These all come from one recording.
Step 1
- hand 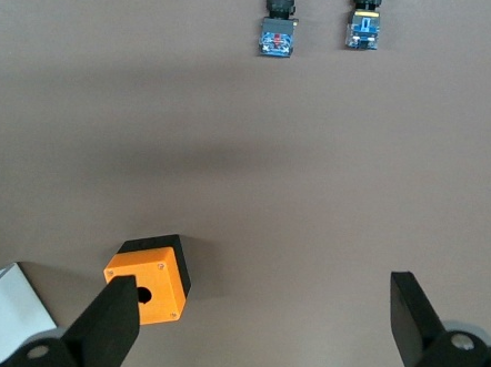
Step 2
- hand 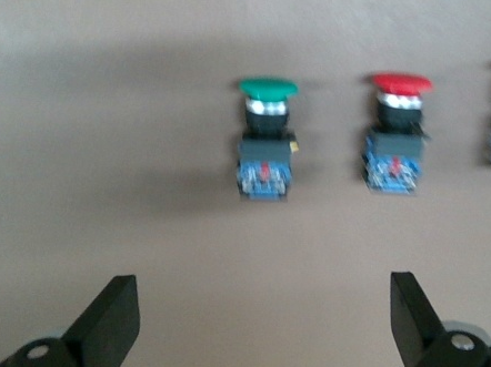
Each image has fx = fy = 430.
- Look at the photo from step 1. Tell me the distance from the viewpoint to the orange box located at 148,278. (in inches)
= 18.8
